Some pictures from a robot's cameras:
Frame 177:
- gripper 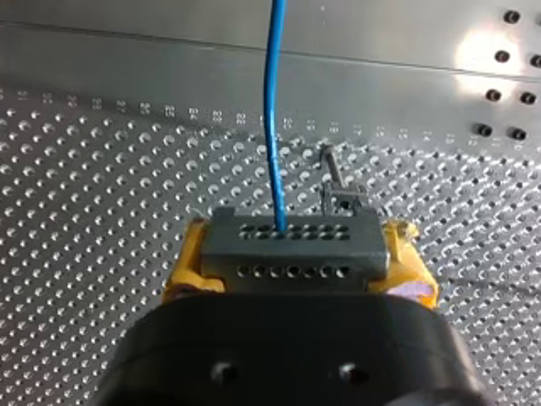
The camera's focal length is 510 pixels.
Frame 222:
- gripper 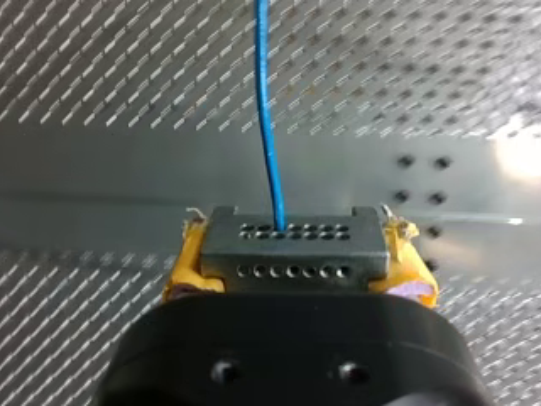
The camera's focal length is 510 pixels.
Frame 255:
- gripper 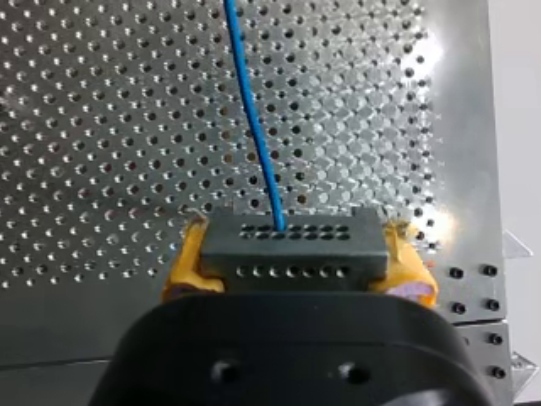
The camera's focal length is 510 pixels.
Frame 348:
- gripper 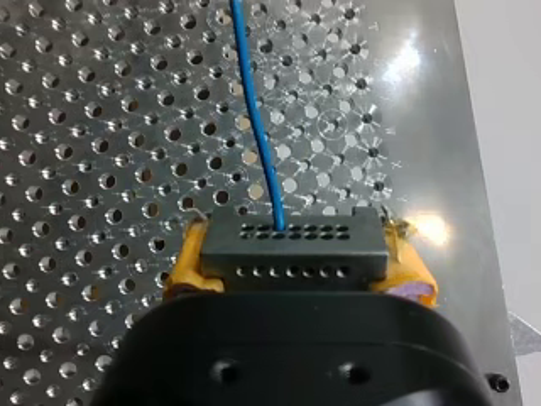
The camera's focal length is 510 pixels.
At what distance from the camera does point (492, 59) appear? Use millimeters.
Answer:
324
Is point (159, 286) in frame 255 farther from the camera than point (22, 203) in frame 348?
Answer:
yes
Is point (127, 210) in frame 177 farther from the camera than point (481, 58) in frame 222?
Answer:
yes
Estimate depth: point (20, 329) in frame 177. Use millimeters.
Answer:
547
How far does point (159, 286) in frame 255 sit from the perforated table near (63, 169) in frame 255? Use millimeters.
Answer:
127
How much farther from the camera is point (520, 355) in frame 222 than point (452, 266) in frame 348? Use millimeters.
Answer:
164
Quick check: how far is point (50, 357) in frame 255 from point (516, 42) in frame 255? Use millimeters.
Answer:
497
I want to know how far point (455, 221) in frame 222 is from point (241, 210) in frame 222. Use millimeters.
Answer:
199
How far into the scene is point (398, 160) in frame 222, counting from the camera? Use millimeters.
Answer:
454
